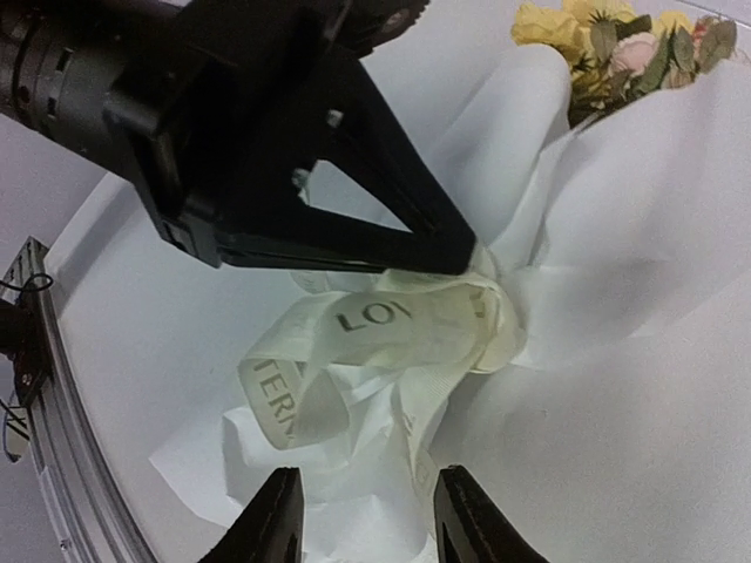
From the camera's view, does putting your hand on the right side of the bouquet at pixel (624, 55) and pushing move the bouquet at pixel (624, 55) toward the narrow sheer white lettered ribbon at pixel (431, 329)?

Yes.

A curtain drawn sideways across the camera's view hides the narrow sheer white lettered ribbon at pixel (431, 329) sooner than the bouquet at pixel (624, 55). Was it drawn from the left or right?

Left.

Imagine walking toward the camera from a point far beyond both objects along its line of sight. Which would you reach first, the bouquet at pixel (624, 55) or the narrow sheer white lettered ribbon at pixel (431, 329)?

The bouquet.

